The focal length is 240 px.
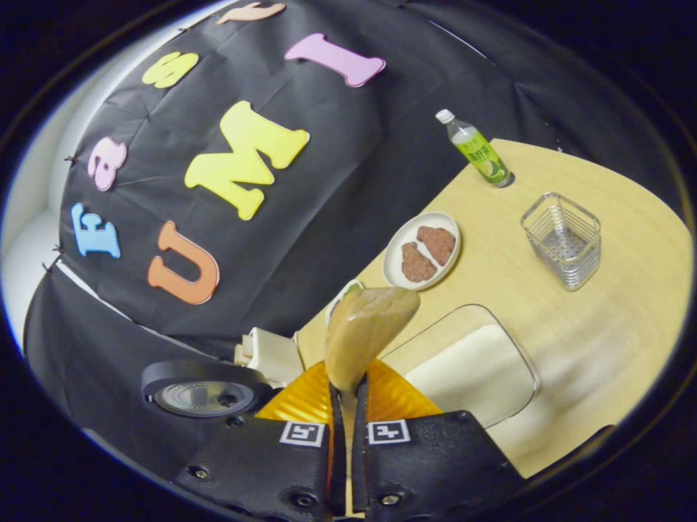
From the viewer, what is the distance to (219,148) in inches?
22.93

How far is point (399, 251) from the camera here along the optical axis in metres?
0.58

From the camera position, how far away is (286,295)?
83.6 centimetres

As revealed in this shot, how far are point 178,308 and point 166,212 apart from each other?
0.42 m

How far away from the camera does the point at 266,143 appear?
0.60 metres

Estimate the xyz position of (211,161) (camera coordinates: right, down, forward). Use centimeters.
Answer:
(-44.0, -37.1, 59.7)

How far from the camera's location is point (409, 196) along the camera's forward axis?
0.72 metres

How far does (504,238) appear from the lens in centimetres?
36.4

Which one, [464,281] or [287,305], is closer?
[464,281]

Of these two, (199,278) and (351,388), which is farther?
(199,278)

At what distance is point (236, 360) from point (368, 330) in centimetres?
66.2

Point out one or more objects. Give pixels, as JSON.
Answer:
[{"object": "table", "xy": [633, 290]}, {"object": "chopstick holder", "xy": [563, 239]}]

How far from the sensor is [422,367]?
35.1cm

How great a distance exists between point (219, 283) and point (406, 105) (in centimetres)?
92.3

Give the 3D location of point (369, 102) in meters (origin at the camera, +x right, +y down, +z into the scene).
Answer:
(0.065, -0.537, 0.542)

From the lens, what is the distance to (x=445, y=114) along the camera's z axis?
0.32 metres

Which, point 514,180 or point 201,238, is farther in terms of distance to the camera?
point 201,238

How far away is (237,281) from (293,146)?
0.55 m
